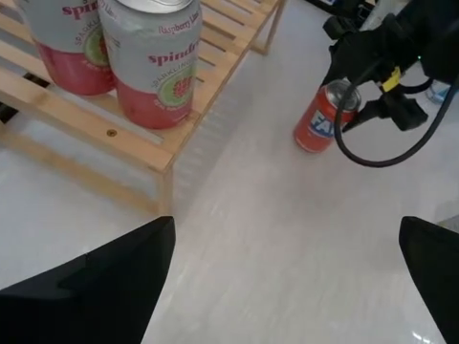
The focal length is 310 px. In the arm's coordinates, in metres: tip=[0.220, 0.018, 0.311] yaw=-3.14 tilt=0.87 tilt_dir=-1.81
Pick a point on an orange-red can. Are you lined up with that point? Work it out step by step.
Orange-red can: at (316, 129)
Spot straight below the gripper: (196, 307)
Error right in the image ~ 0.148 m
Error up in the image ~ 0.244 m
Image right, in the arm's axes = (cos(yaw), sin(yaw)) = (cos(-3.14), sin(-3.14)) = (-1.000, -0.002)
Image up, in the arm's axes = (-sin(yaw), cos(yaw)) = (0.002, -1.000)
Move = error right * image right + error up * image up = 0.148 * (-1.000, -0.002) + 0.244 * (0.002, -1.000) = (-0.148, -0.244) m
New position = tip + move = (0.220, 0.018) + (-0.148, -0.244) = (0.072, -0.226) m
Length of the move = sqrt((-0.148)**2 + (-0.244)**2) = 0.285 m
Lined up (within 0.02 m)? 0.285 >= 0.02, so no
